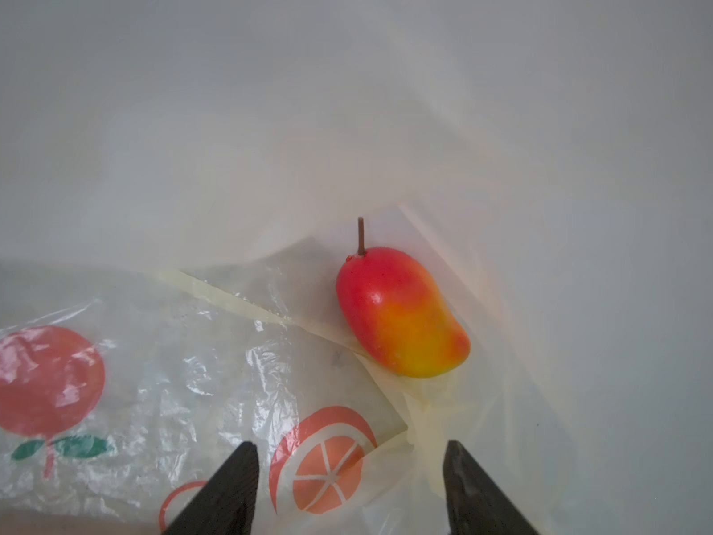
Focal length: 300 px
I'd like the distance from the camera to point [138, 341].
About 14.2 cm from the camera.
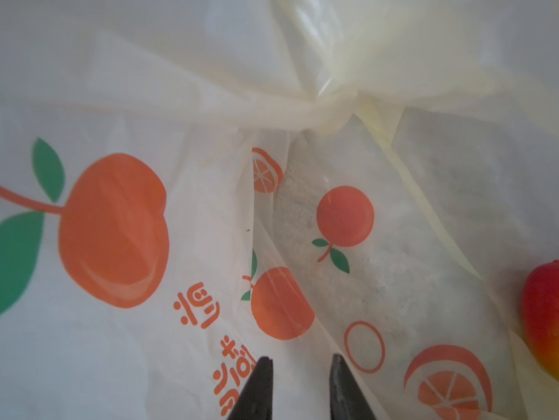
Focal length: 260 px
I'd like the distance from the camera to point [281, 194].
About 20.9 cm from the camera.
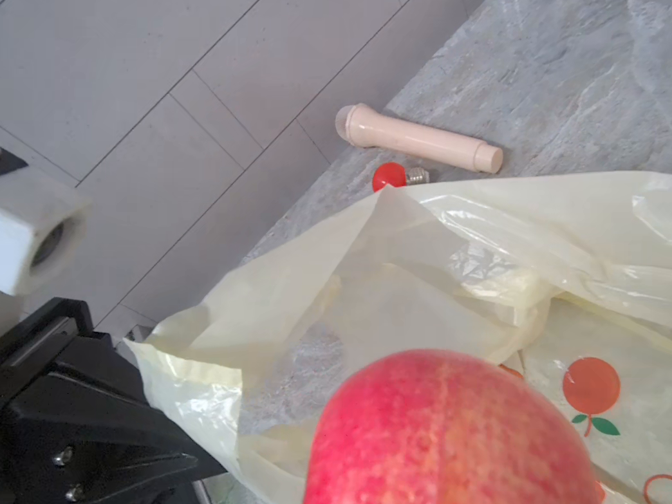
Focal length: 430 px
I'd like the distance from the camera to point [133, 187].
About 59.9 cm from the camera.
